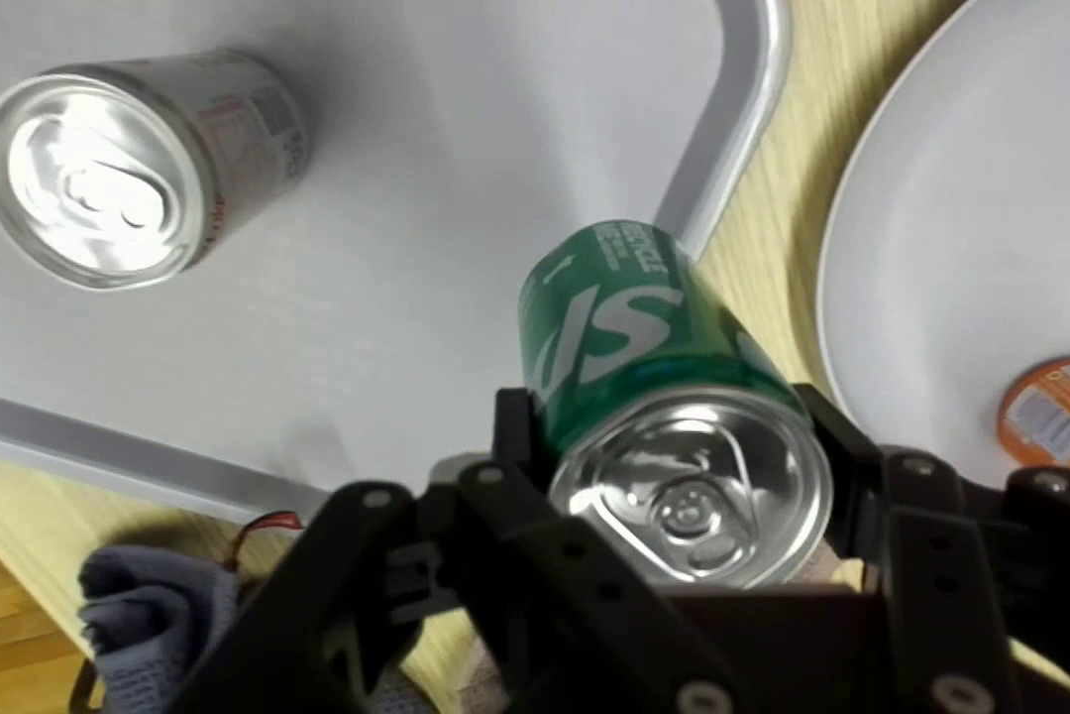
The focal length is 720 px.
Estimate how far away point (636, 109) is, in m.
0.275
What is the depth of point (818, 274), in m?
0.291
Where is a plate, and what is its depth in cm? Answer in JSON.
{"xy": [962, 209], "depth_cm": 29.4}
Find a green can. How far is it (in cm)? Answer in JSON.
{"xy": [617, 318], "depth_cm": 15.4}
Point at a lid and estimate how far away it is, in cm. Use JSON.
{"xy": [695, 496], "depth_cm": 13.8}
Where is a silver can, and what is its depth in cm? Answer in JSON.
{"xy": [151, 169], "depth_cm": 17.9}
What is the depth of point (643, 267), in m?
0.172
